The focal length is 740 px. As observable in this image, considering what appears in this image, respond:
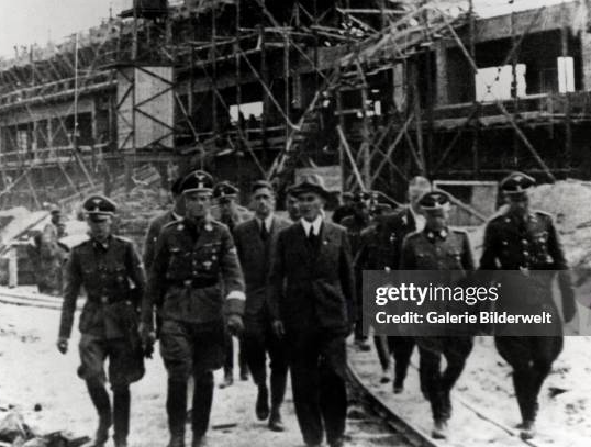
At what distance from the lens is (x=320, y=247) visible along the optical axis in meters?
4.96

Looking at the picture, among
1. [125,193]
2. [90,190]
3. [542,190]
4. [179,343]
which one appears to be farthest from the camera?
[90,190]

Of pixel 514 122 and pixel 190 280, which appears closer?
pixel 190 280

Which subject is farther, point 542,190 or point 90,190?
point 90,190

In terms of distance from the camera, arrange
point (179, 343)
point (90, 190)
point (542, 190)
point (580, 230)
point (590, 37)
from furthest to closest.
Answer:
point (90, 190) → point (590, 37) → point (542, 190) → point (580, 230) → point (179, 343)

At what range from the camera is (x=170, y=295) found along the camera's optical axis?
16.0 feet

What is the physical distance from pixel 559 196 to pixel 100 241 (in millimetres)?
6383

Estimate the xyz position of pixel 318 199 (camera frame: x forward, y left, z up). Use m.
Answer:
(4.93, -0.15, 0.16)

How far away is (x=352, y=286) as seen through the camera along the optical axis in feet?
16.5

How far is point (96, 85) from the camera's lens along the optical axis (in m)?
16.4

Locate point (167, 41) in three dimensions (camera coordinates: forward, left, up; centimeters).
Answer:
(1580, 274, 390)

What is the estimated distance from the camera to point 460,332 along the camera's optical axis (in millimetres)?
5265

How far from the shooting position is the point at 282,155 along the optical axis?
1538cm

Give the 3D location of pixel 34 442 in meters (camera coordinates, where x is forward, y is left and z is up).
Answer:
(5.08, 1.78, -1.50)

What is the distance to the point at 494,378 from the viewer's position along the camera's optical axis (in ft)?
20.9

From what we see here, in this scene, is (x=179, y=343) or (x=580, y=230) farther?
(x=580, y=230)

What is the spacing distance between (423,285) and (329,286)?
0.81 meters

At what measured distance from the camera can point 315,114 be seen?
15153 millimetres

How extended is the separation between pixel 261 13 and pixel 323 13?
1481 millimetres

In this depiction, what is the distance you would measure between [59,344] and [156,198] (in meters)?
8.60

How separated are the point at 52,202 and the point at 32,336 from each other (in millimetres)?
10706

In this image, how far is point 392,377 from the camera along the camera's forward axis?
21.7 ft

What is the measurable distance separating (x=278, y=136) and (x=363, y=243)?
1093 cm
